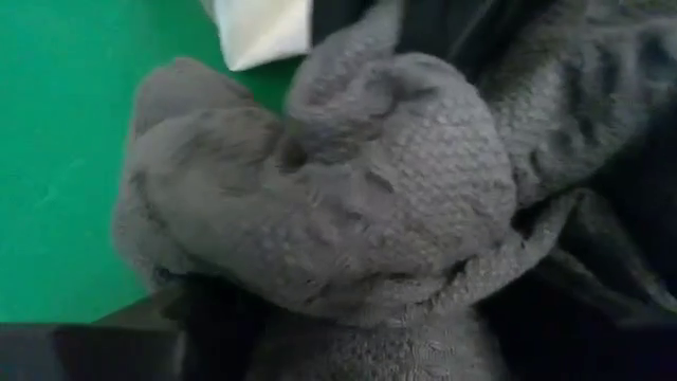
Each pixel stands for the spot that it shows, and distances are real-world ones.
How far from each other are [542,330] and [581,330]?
0.012m

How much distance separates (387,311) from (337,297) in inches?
0.42

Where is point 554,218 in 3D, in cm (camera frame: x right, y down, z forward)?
(4.7, 0.6, 7.5)

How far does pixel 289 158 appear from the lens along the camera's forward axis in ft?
0.233

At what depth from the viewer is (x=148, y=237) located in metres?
0.077

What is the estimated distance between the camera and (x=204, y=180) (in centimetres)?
7.2

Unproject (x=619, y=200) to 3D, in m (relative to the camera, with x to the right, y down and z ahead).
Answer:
(0.065, 0.002, 0.079)

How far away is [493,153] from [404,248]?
0.081 ft

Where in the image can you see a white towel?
(262, 26)

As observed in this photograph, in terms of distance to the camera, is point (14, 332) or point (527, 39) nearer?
point (14, 332)

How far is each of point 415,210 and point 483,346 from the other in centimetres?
4.1

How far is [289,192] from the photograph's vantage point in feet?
0.218

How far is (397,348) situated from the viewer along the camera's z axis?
0.074 metres

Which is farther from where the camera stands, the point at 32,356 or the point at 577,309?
the point at 577,309

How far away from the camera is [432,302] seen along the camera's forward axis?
0.234 feet

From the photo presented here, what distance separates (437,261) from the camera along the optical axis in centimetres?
6.7

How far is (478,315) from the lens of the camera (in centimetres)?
8.2
